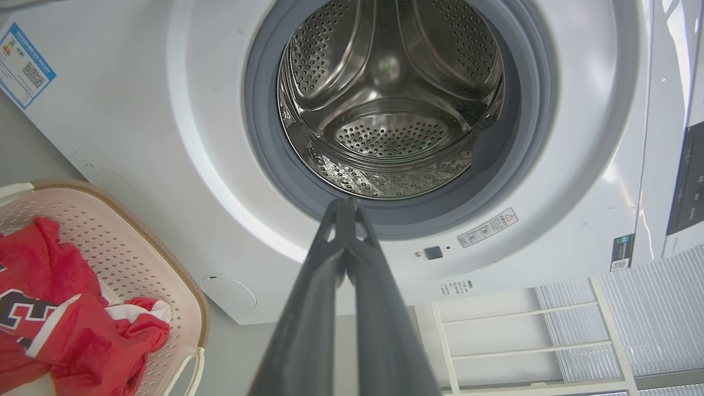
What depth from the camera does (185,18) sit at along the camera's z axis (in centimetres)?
27.7

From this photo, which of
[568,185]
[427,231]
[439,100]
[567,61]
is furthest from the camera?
[439,100]

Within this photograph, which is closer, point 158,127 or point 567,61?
point 567,61

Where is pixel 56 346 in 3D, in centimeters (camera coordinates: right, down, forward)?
(-33.2, 17.6, 28.8)

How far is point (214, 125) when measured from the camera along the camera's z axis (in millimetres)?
349

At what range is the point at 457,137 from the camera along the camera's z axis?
0.719m

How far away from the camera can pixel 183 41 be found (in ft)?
0.957

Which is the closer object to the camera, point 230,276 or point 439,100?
point 230,276

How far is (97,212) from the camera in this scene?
1.125 feet

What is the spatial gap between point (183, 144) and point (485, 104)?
62.1 cm

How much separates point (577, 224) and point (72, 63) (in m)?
0.643

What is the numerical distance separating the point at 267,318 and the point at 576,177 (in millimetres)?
576

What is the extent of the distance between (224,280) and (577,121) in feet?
1.893

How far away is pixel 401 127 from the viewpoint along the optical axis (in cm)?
71.7

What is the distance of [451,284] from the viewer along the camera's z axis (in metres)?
0.421

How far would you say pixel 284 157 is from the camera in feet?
1.270

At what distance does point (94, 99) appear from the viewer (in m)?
0.331

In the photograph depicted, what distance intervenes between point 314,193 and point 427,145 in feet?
1.447

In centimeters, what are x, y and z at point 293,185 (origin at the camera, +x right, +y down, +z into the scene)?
(-7.9, -0.8, 38.5)

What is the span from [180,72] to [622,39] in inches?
17.59

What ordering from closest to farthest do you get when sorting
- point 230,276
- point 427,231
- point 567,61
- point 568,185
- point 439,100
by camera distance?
point 567,61, point 568,185, point 427,231, point 230,276, point 439,100

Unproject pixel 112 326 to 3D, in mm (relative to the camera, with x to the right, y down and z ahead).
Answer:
(-298, 171, 329)

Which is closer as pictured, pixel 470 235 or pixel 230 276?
pixel 470 235
